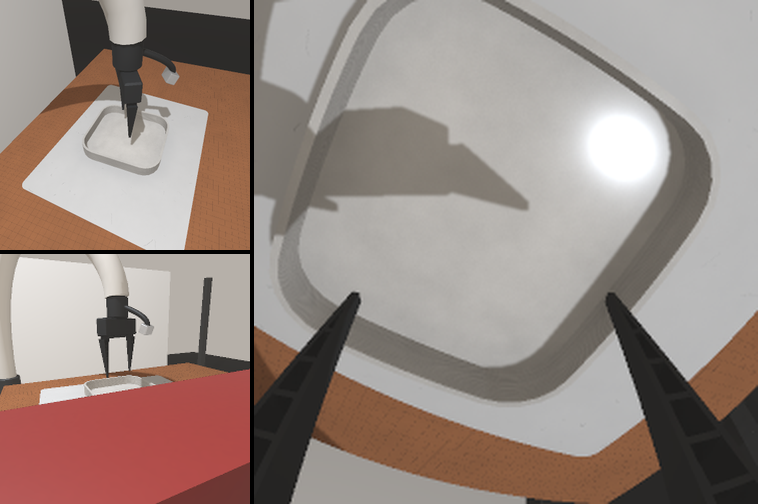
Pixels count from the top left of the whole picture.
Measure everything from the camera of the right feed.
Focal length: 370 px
Prompt: Tell me how far into the scene the tray at x=486, y=190 sits, measured from the camera. Answer in millimetres.
Response: 193

Prompt: Tell me how far into the scene the surface at x=316, y=451 sits, measured from the camera. Answer in millimetres.
Response: 475

Prompt: Tell me how far into the scene the surface at x=464, y=330 sits, measured from the camera. Answer in millimetres.
Response: 239

Prompt: Tell me how far into the scene the surface at x=598, y=5 sits, measured from the camera. Answer in millimetres.
Response: 151

Prompt: Tell me how far into the scene the surface at x=350, y=52 sits, measured from the camera. Answer in millimetres.
Response: 128

Prompt: Tell me how far into the scene the surface at x=670, y=8 sits, measured from the camera. Answer in millimetres.
Response: 152

Prompt: Camera-to-surface at x=454, y=70 range? Answer in millimetres.
Response: 162

Prompt: Where along the depth axis is the surface at x=644, y=208, counting from the camera? Answer in millimetres.
Response: 204

